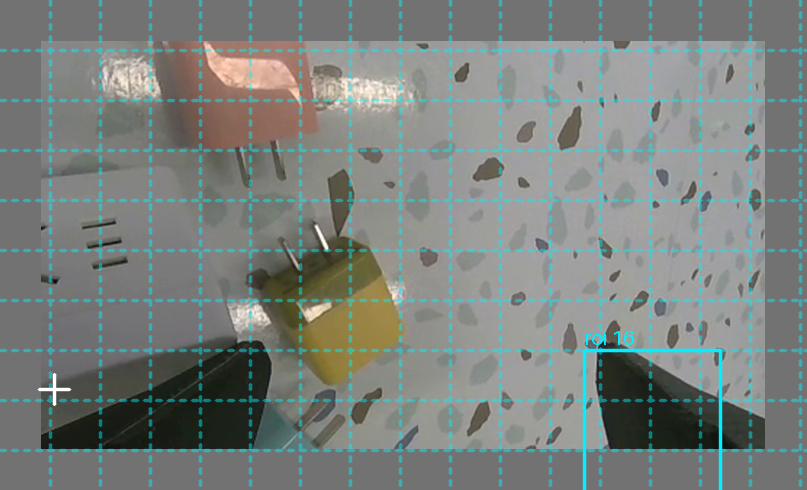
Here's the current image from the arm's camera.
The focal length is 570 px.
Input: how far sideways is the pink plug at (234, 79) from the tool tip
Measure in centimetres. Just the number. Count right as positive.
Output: -6.2
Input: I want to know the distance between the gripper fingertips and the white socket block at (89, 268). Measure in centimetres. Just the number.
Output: 8.4
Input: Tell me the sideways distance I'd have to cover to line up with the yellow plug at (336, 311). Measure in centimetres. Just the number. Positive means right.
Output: -3.8
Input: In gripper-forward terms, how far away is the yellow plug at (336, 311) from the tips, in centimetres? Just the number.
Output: 4.7
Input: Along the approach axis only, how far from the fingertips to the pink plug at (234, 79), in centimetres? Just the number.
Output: 7.8
